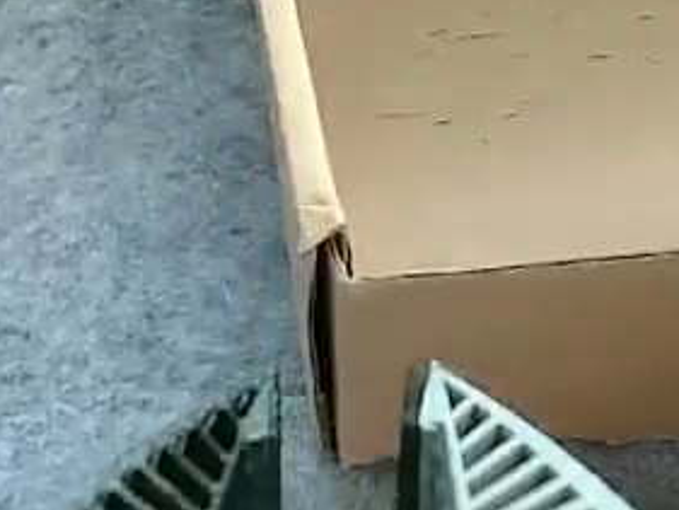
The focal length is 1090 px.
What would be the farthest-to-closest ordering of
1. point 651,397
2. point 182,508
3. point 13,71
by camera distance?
point 13,71
point 651,397
point 182,508

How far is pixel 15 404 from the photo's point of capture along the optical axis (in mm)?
207

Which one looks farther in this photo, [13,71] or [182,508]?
[13,71]

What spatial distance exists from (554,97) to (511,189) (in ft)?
0.102

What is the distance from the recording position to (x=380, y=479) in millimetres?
196

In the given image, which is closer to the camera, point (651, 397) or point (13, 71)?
point (651, 397)

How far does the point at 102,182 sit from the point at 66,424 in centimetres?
6.0

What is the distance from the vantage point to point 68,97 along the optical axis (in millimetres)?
256

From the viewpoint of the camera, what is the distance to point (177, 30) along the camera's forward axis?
10.59 inches

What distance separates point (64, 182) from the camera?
0.789ft

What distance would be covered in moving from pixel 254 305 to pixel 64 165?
59mm

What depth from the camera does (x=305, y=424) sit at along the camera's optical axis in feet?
0.665

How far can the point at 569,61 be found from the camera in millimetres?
258

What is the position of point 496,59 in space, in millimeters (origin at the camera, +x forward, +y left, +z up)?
(260, -38, 47)

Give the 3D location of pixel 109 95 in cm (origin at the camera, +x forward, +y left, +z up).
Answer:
(25.7, 5.4, 3.8)

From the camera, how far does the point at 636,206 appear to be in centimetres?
23.0

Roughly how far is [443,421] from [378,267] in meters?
0.105

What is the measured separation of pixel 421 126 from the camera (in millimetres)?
247

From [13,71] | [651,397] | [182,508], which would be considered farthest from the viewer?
[13,71]

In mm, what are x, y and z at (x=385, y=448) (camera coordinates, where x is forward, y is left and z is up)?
(190, -8, -34)

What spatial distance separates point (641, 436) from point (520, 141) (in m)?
0.075

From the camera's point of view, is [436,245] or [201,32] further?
[201,32]

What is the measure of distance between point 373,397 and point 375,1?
0.437 feet
